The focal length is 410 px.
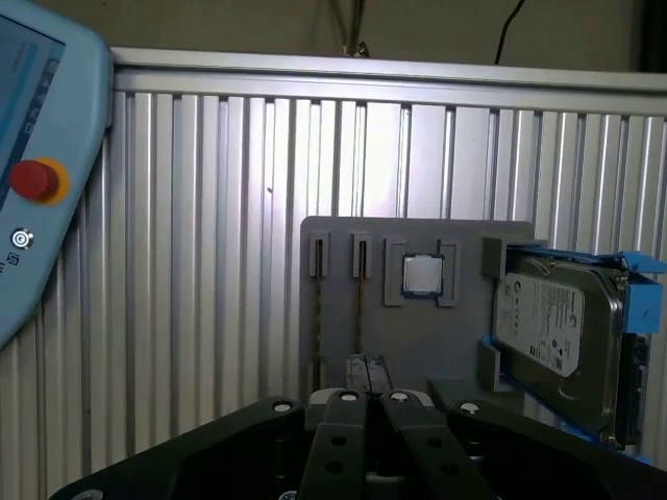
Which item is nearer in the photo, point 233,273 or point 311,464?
point 311,464

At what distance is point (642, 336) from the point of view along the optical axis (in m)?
0.225

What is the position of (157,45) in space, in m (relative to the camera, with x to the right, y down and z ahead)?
(-0.474, -0.564, 1.096)

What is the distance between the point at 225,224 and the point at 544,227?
286 millimetres

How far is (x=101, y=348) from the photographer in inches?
14.47

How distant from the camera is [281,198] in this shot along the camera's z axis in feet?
1.189

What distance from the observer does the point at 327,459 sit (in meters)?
0.085

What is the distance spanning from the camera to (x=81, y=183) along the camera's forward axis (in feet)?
1.081

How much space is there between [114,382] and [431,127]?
0.365 m

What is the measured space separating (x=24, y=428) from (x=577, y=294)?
1.536 ft

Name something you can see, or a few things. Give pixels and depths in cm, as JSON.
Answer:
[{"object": "table", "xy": [207, 260], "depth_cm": 36.5}, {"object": "hard drive", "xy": [551, 327], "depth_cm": 27.6}, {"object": "grey holder", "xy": [417, 234], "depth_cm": 35.8}]

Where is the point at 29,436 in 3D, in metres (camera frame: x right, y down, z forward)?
(-0.278, 0.166, 0.372)

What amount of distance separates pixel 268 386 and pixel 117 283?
0.536 feet

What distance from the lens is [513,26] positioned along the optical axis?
44.78 inches

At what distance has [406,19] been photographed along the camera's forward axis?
1116 mm

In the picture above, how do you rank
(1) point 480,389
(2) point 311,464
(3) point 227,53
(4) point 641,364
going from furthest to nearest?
(1) point 480,389
(3) point 227,53
(4) point 641,364
(2) point 311,464

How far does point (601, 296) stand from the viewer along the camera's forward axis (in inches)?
9.04

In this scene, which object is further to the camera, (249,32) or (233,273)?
(249,32)
